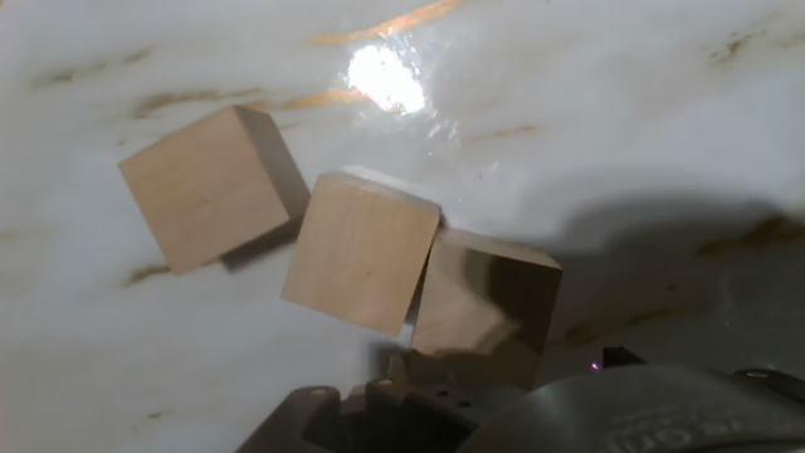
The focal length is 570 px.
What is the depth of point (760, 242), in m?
0.252
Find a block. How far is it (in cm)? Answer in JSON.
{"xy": [216, 183], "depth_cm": 21.3}
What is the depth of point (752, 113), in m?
0.245
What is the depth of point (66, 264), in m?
0.273
